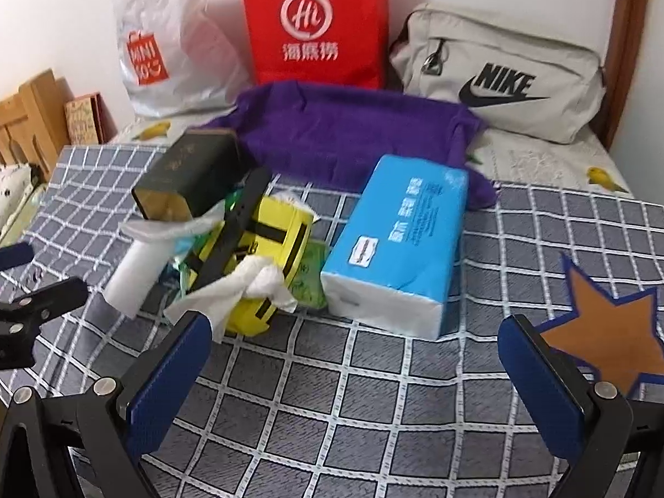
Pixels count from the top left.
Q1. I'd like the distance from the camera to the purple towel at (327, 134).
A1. Approx. 18.3 inches.

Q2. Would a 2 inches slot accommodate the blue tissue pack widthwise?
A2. No.

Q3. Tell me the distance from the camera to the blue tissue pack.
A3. Approx. 8.9 inches.

